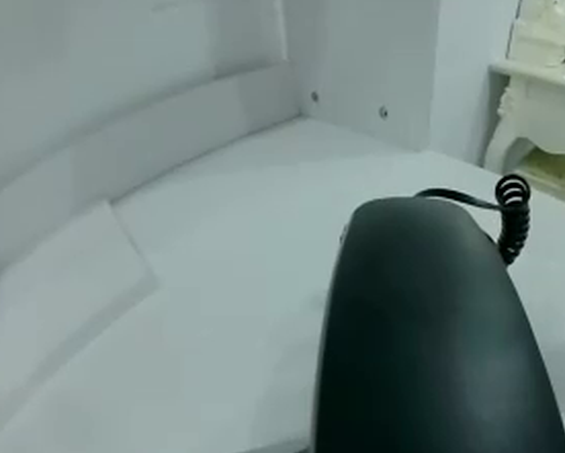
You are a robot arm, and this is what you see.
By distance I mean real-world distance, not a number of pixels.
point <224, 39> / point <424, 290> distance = 16.7in
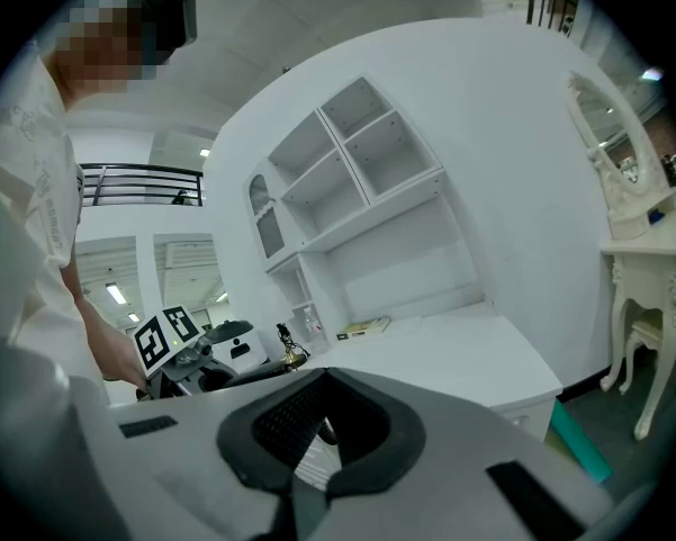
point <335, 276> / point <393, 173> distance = 24.3in
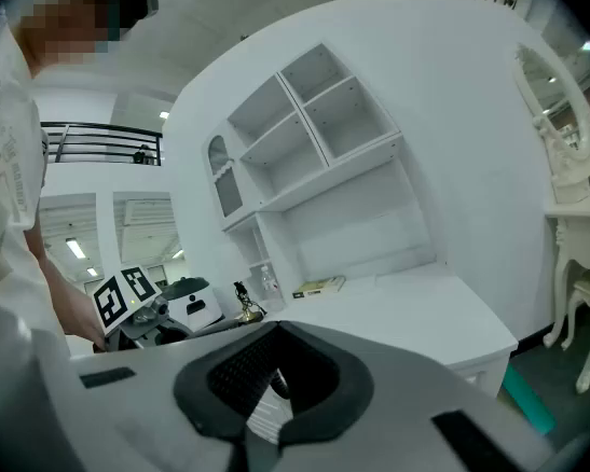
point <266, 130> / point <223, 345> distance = 43.6in
